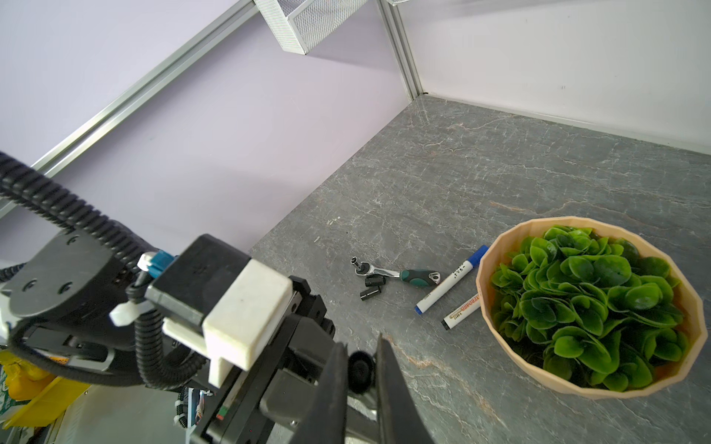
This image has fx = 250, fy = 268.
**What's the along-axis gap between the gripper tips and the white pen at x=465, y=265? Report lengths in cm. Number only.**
23.2

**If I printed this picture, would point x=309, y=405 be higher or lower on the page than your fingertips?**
lower

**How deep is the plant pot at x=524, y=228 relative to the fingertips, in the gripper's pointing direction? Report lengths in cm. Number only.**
15.5

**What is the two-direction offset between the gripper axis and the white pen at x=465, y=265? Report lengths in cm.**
15.8 to the right, 14.2 down

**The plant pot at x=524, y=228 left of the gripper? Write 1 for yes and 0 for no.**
0

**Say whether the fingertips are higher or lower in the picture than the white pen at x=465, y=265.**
lower

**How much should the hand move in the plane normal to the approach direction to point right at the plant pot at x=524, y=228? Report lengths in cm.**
16.9 to the right, 3.9 down

